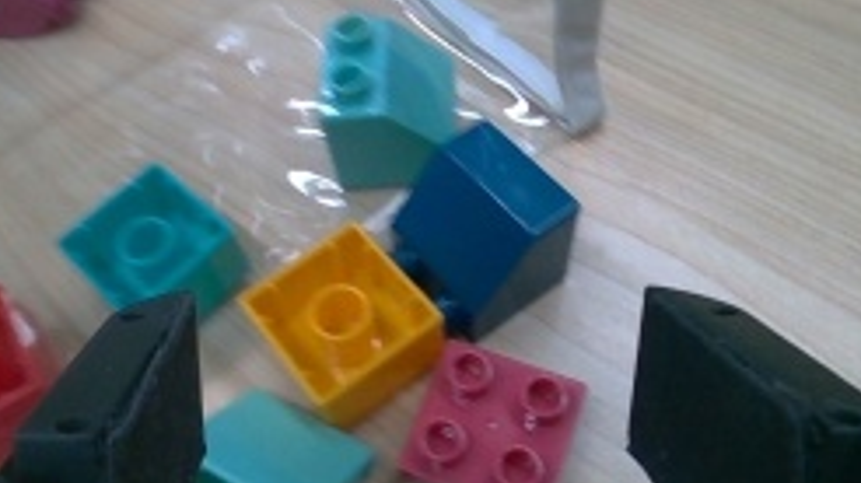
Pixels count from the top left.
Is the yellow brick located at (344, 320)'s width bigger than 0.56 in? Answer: Yes.
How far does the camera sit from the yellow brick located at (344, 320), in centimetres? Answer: 16.6 cm.
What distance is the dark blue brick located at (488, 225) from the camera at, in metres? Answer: 0.160 m.
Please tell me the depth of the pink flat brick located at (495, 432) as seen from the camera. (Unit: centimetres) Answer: 15.7 cm.
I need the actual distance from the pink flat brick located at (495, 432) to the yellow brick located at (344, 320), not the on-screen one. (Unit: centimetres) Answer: 4.0 cm.
